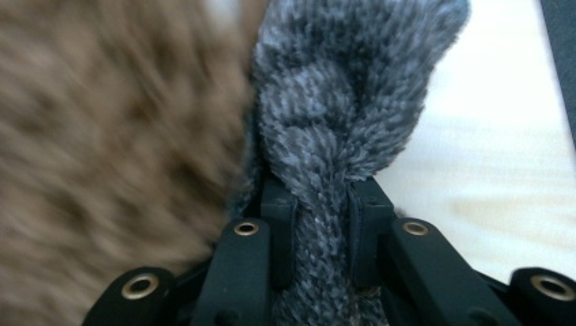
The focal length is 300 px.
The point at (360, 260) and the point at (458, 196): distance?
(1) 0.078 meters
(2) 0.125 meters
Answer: 1
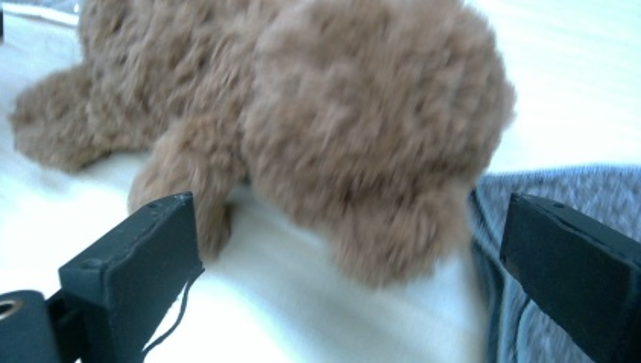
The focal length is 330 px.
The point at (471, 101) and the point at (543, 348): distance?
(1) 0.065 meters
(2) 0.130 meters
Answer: 2
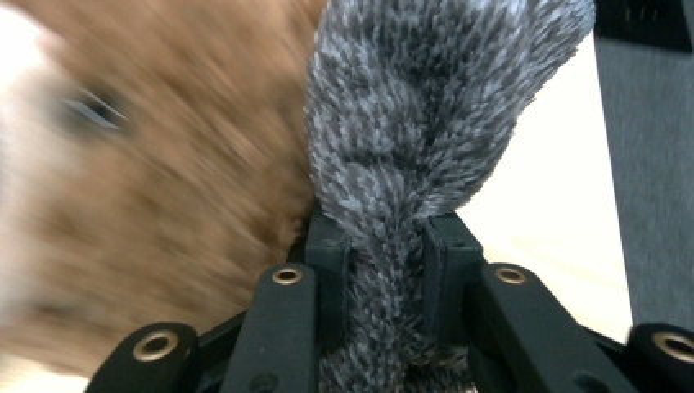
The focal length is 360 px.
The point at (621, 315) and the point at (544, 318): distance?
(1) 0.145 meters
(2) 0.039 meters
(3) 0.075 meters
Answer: 1
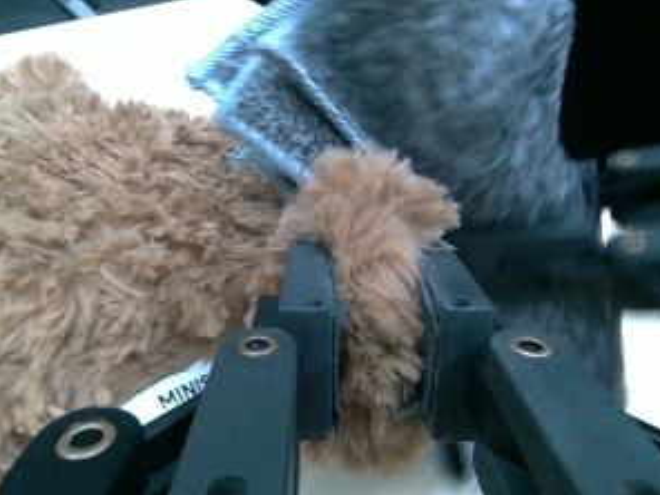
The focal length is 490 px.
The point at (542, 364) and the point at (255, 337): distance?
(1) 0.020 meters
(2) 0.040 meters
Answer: 2
